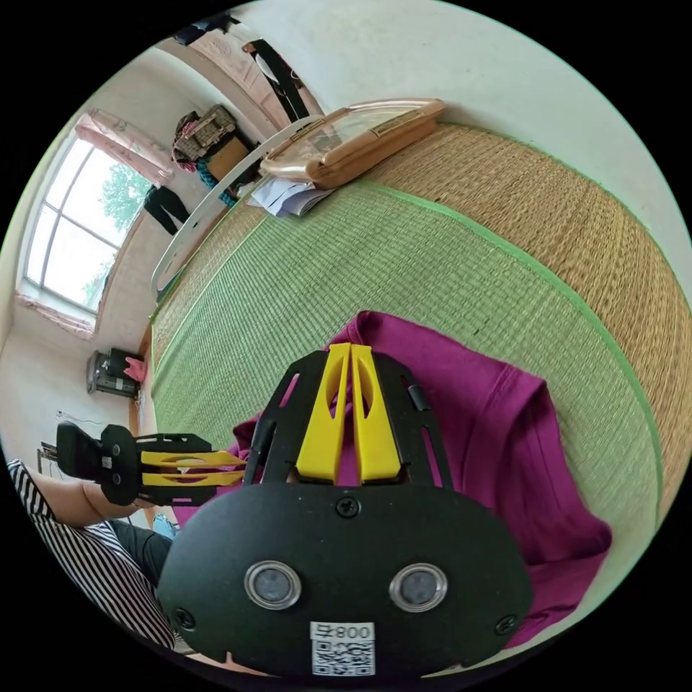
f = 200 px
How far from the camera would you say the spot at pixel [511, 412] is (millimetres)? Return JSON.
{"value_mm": 141}
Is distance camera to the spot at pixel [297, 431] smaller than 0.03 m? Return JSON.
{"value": false}
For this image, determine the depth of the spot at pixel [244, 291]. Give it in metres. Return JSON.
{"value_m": 0.406}
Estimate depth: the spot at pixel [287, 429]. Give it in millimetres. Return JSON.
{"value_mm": 71}
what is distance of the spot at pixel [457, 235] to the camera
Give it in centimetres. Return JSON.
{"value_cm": 22.9}
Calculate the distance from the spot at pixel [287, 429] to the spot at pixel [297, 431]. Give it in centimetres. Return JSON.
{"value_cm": 0.4}
